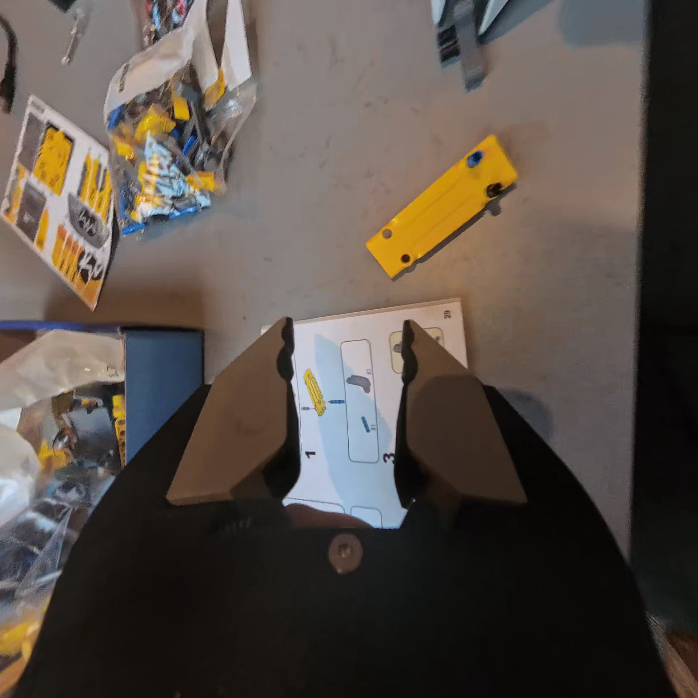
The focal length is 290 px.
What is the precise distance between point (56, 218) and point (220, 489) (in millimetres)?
368

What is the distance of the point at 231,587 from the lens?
46 mm

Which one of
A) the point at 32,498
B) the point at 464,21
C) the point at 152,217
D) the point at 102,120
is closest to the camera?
the point at 32,498

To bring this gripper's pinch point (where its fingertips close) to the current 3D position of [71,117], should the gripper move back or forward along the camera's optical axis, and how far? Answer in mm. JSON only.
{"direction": "forward", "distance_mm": 112}

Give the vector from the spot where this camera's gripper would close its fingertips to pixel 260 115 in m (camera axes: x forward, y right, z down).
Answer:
(0.040, -0.058, -0.138)

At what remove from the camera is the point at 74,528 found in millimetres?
206

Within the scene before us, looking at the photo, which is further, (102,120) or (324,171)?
(102,120)

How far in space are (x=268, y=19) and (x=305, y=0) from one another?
2.7cm

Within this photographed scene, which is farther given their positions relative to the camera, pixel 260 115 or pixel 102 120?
pixel 102 120

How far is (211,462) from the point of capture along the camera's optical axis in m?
0.069

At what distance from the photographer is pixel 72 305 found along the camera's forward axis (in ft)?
0.913

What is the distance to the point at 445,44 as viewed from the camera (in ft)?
0.473

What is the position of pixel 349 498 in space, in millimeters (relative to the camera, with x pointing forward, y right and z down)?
(175, 1, 90)

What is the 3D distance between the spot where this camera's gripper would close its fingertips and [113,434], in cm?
20.2

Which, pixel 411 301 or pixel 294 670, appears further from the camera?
pixel 411 301

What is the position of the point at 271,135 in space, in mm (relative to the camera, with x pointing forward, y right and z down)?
(190, -50, -138)

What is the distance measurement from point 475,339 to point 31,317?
0.430m

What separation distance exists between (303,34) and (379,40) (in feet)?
0.170

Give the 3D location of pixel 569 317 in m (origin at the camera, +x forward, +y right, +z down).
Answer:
(0.135, 0.101, -0.014)

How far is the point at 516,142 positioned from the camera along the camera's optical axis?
0.140m

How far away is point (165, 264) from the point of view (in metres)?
0.230

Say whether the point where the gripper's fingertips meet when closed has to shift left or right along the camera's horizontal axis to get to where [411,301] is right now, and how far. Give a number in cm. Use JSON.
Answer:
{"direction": "right", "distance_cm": 3.4}

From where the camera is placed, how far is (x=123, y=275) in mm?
249

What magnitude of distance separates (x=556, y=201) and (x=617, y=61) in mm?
58

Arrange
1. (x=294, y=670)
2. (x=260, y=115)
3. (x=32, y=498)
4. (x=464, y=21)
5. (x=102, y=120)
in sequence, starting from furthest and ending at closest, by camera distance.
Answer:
1. (x=102, y=120)
2. (x=260, y=115)
3. (x=464, y=21)
4. (x=32, y=498)
5. (x=294, y=670)

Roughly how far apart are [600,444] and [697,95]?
23.2 cm

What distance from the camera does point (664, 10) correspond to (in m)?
0.183
